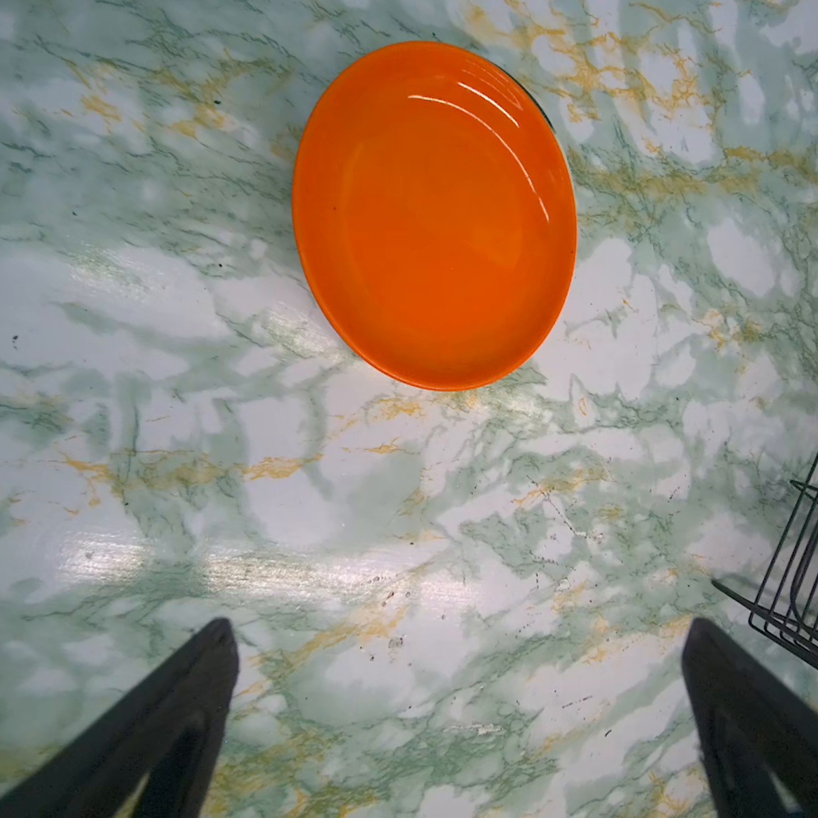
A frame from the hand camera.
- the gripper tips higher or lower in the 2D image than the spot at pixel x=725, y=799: Higher.
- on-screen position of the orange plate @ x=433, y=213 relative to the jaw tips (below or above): Above.
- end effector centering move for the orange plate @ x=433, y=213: Left: 9 mm, up: 54 mm.
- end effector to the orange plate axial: 193 mm.
